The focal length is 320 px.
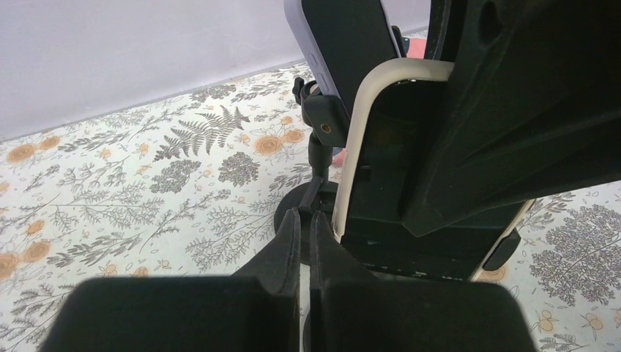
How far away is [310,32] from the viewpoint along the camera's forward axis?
161 mm

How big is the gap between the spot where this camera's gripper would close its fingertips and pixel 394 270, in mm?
52

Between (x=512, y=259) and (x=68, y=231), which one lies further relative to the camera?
(x=68, y=231)

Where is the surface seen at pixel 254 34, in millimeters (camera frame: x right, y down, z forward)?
(-102, -255, 553)

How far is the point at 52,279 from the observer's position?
0.358 meters

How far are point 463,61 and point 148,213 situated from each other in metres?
0.419

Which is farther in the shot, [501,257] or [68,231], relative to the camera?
[68,231]

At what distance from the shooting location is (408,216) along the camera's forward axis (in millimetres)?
120

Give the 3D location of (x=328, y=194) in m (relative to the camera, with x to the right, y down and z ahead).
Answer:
(0.008, 0.007, 0.147)

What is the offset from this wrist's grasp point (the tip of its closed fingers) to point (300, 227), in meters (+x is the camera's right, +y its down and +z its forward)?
(-0.002, 0.000, -0.027)

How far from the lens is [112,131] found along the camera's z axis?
1.652 ft

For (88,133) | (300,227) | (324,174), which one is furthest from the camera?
(88,133)

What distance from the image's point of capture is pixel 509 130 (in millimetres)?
90

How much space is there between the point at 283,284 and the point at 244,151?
1.344ft

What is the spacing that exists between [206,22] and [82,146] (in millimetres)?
277

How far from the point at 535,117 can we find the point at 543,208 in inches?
14.83

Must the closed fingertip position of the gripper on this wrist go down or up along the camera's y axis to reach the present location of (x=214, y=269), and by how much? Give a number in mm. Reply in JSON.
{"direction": "down", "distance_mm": 83}

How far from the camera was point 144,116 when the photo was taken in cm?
52.3

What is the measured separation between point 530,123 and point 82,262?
1.478ft

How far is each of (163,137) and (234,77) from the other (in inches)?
6.84

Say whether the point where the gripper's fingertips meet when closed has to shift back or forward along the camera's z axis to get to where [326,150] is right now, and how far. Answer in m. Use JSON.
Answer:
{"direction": "forward", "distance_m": 0.122}

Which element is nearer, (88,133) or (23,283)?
(23,283)

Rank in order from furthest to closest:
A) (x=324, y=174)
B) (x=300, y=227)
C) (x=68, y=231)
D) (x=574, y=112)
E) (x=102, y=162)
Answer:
(x=102, y=162)
(x=68, y=231)
(x=324, y=174)
(x=300, y=227)
(x=574, y=112)

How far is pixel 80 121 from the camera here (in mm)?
526

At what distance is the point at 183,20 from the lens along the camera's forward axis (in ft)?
1.615

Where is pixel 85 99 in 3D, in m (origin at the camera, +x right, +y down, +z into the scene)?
(-0.380, -0.134, 0.521)

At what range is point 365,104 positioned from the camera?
0.320 ft
